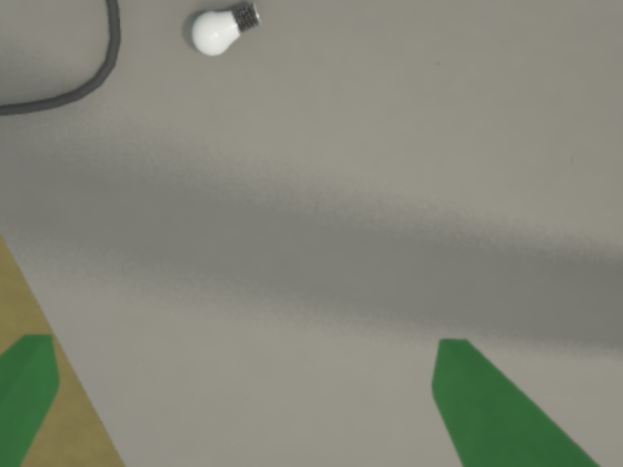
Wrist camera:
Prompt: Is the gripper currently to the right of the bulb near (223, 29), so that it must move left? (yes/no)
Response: yes

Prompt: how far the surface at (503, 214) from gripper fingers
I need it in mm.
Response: 326 millimetres

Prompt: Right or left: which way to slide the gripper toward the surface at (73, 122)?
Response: left

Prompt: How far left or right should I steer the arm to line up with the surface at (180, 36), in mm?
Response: 46 millimetres to the left

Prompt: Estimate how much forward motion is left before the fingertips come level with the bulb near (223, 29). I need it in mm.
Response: 253 millimetres

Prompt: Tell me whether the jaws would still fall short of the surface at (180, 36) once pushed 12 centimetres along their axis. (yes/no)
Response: yes

